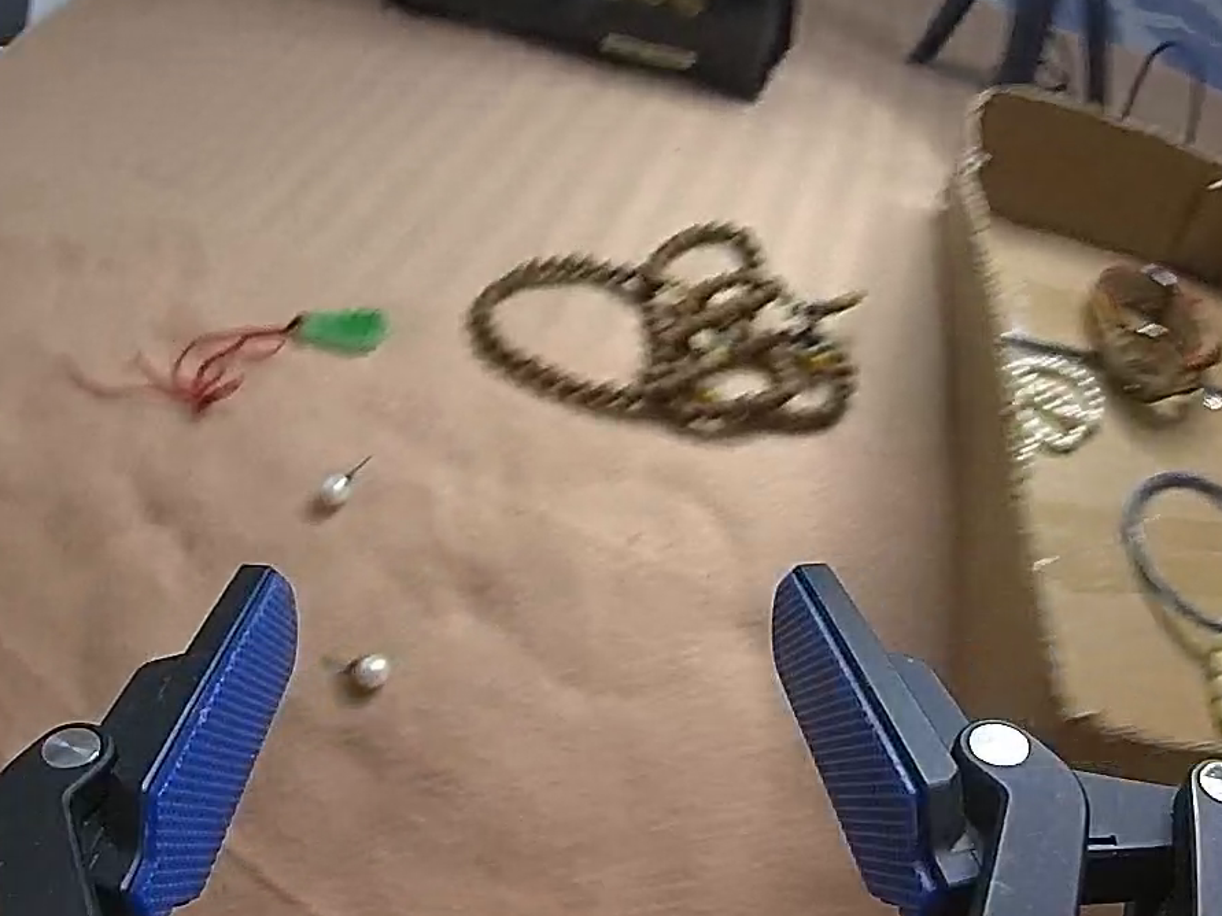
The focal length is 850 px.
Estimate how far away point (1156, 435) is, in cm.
25.2
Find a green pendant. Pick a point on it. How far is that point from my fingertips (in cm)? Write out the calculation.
Where the fingertips would meet: at (540, 589), depth ≈ 12.9 cm
Green pendant: at (349, 332), depth ≈ 29.7 cm
Forward = object depth - fingertip depth = 29.7 - 12.9 = 16.8 cm
Right of the fingertips ≈ -6.7 cm
Down from the fingertips ≈ -4.5 cm
Distance = sqrt(forward^2 + right^2 + down^2) = sqrt(16.8^2 + (-6.7)^2 + (-4.5)^2) = 18.6 cm
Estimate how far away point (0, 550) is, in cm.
23.9
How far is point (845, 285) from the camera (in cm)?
31.0
